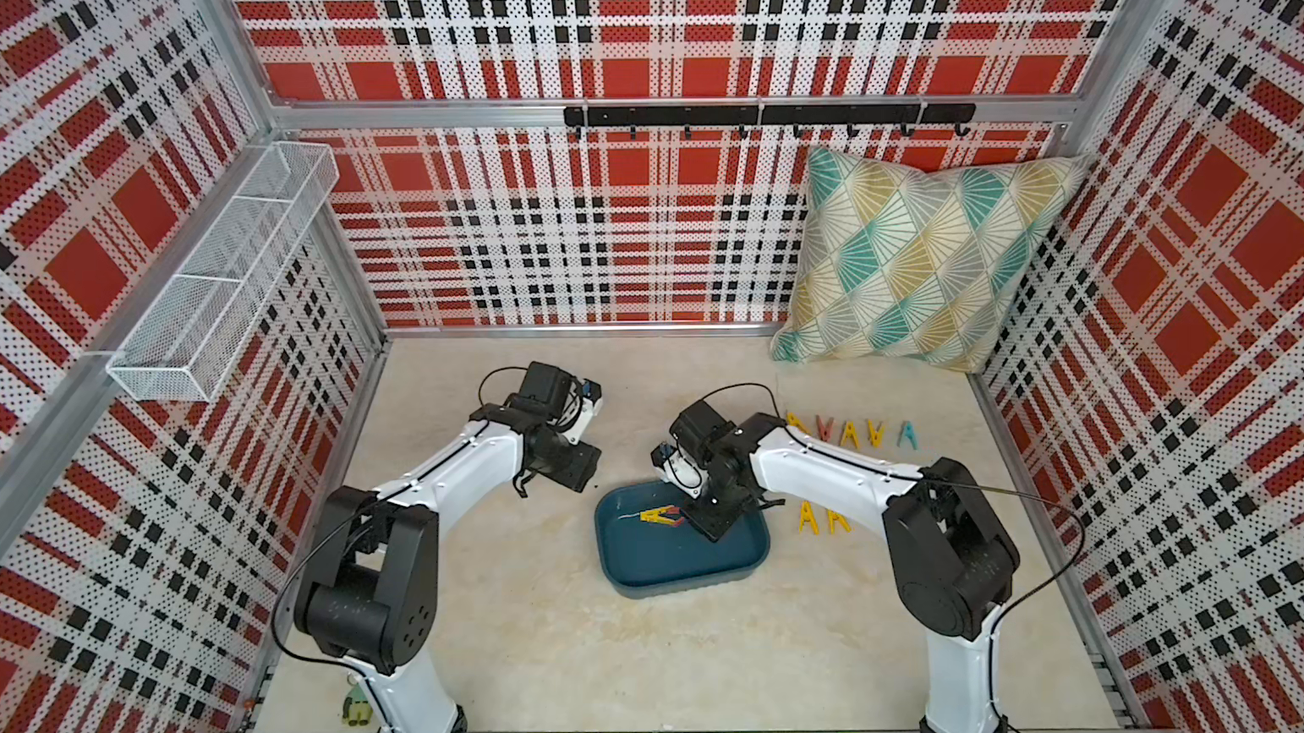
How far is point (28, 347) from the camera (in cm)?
57.1
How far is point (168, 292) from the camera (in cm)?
68.7
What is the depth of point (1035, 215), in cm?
92.6
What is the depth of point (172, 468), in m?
0.743
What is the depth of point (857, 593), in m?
0.901
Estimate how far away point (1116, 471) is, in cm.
88.5
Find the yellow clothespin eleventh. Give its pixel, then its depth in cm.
(808, 520), 96.7 cm
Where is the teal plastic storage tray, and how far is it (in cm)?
(642, 551), 94.7 cm
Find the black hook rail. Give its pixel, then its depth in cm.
(837, 116), 92.3 cm
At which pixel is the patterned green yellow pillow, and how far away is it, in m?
(893, 261), 0.957 m
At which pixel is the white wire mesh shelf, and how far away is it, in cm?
(183, 346), 70.0 cm
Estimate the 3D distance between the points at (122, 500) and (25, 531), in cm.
10.3
